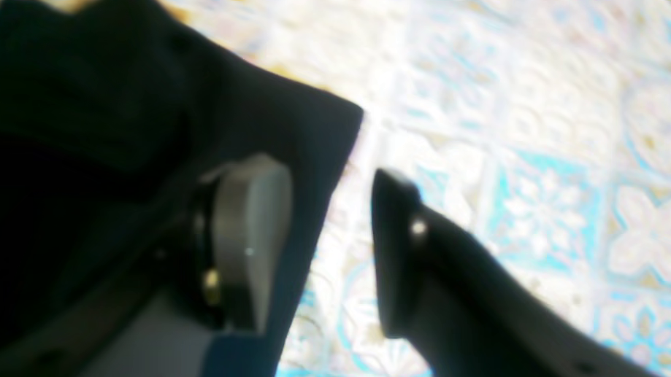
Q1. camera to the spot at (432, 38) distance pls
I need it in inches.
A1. Its depth is about 11.9 inches.

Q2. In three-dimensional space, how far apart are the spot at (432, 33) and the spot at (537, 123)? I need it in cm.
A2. ~10.3 centimeters

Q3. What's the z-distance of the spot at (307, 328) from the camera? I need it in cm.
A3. Close to 24.2 centimeters.

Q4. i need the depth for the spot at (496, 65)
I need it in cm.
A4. The camera is 31.1 centimeters from the spot at (496, 65).

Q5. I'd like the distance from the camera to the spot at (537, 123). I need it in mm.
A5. About 310 millimeters from the camera.

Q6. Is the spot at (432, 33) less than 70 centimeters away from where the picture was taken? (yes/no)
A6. Yes.

